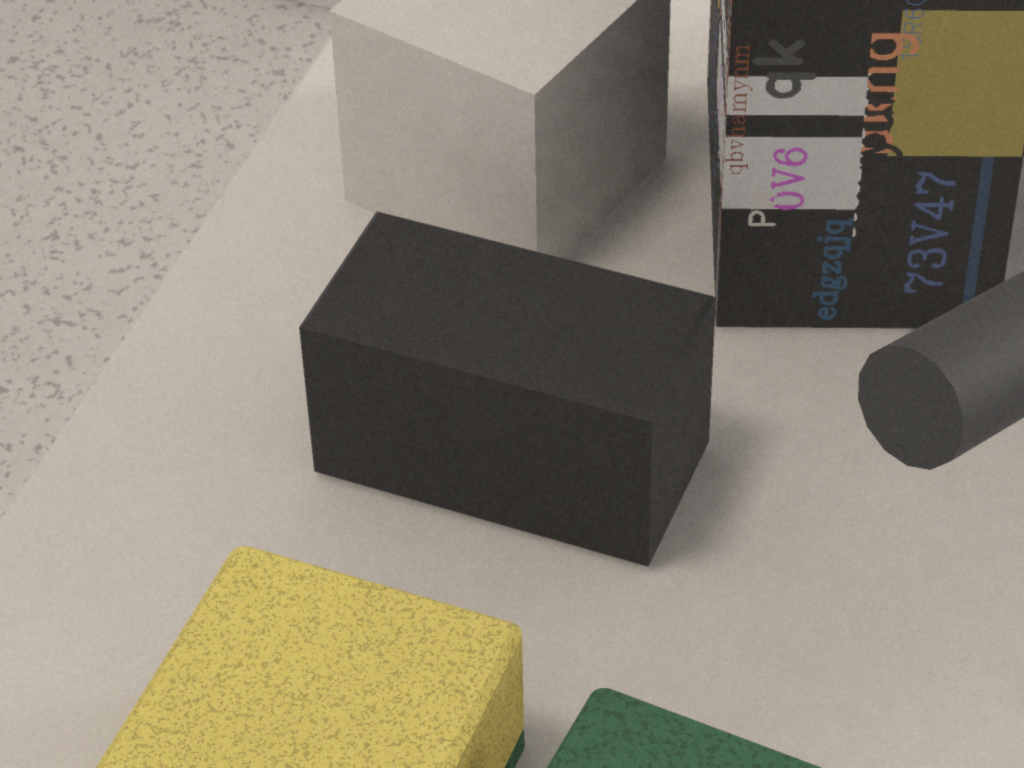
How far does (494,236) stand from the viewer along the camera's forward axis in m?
0.645

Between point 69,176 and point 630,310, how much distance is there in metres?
1.625

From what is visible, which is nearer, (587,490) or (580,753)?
(580,753)

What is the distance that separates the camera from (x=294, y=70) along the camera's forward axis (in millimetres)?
2234

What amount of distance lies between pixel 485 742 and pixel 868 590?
0.353 feet

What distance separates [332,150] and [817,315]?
142 millimetres

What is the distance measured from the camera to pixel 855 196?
0.603 metres

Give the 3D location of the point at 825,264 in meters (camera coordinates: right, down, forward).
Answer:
(0.075, -0.029, 0.619)

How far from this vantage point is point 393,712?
19.76 inches

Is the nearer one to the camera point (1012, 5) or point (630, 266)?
point (1012, 5)

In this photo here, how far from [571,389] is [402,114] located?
117 mm

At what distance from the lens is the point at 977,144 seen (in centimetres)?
59.1

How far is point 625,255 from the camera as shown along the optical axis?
655mm

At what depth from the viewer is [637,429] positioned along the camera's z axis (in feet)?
1.801

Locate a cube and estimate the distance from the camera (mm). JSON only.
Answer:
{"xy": [501, 111], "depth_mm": 615}

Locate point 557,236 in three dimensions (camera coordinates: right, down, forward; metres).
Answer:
(0.011, -0.037, 0.645)

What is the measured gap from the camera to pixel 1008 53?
57.3 cm
